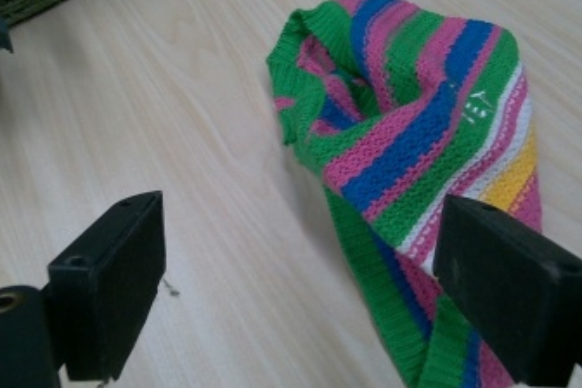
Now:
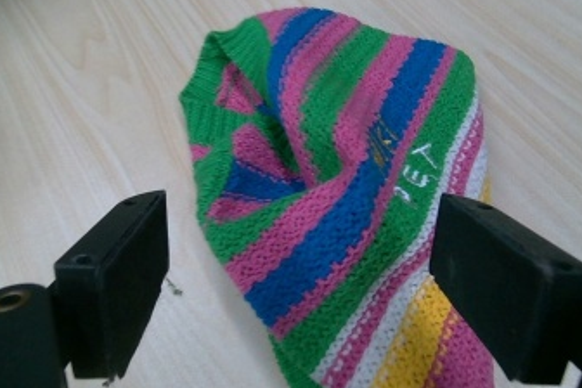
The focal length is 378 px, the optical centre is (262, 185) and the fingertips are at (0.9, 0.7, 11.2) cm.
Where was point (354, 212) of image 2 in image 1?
[437, 115]
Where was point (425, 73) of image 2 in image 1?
[477, 42]
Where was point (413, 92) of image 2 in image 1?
[468, 55]
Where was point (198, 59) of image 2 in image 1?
[280, 34]
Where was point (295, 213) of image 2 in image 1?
[385, 125]
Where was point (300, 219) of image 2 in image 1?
[389, 128]
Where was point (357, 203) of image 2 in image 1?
[439, 109]
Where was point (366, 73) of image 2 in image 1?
[428, 42]
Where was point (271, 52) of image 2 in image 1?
[351, 21]
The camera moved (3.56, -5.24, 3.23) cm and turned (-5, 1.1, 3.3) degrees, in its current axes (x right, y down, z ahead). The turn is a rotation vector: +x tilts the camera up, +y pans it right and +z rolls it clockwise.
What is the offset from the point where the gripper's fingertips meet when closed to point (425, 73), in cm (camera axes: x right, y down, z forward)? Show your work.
Same point in image 1: (477, 42)
Lens distortion: small
Without the rotation = (477, 42) rotated by (5, -1.1, -3.3) degrees = (466, -8)
Shift in y = -8 - 73 = -81 px
Pixels from centre = -8 - 185 = -193 px
Depth = (focal length × move down - pixels from centre × move ahead) / shift = (378 × (-5.24) - (-193) × 3.23) / (-81) = (-1980.72 - (-623.39)) / (-81) = -1357.33 / (-81) = 16.8 cm
Right of the camera = (x - centre x) × depth / focal length = (425 - 262) × 16.8 / 378 = 7.2 cm
Down from the camera = (y - centre y) × depth / focal length = (73 - 185) × 16.8 / 378 = -5.0 cm
From the fingertips = (right, down, depth) - fingertips = (7.2, -5.0, 16.8) - (0.9, 0.7, 11.2) = (6.3, -5.7, 5.6) cm
Would closing now pinch that exact spot? no
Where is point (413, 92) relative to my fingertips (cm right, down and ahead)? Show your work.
Same point in image 1: (468, 55)
Lens distortion: small
Without the rotation = (468, 55) rotated by (5, -1.1, -3.3) degrees = (457, 7)
Shift in y = 7 - 92 = -85 px
Pixels from centre = 7 - 185 = -178 px
Depth = (focal length × move down - pixels from centre × move ahead) / shift = (378 × (-5.24) - (-178) × 3.23) / (-85) = (-1980.72 - (-574.94)) / (-85) = -1405.78 / (-85) = 16.5 cm
Right of the camera = (x - centre x) × depth / focal length = (413 - 262) × 16.5 / 378 = 6.6 cm
Down from the camera = (y - centre y) × depth / focal length = (92 - 185) × 16.5 / 378 = -4.1 cm
From the fingertips = (right, down, depth) - fingertips = (6.6, -4.1, 16.5) - (0.9, 0.7, 11.2) = (5.7, -4.8, 5.3) cm
Would closing now pinch that exact spot? no
